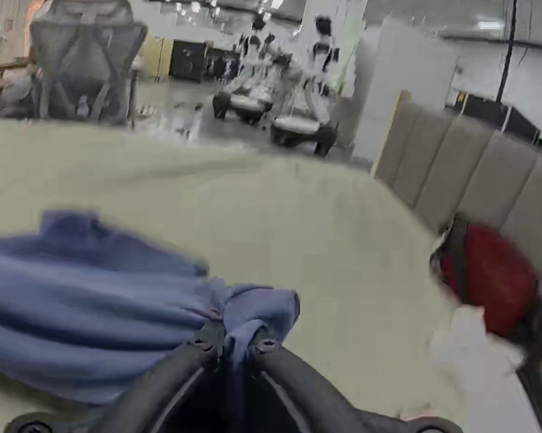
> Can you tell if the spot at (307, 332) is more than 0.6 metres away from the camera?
no
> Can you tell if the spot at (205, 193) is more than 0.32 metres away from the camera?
yes
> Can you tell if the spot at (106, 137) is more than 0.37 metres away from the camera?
yes
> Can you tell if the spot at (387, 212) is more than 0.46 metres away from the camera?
yes
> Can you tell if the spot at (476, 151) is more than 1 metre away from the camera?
no
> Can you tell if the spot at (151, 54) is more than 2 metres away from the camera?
yes
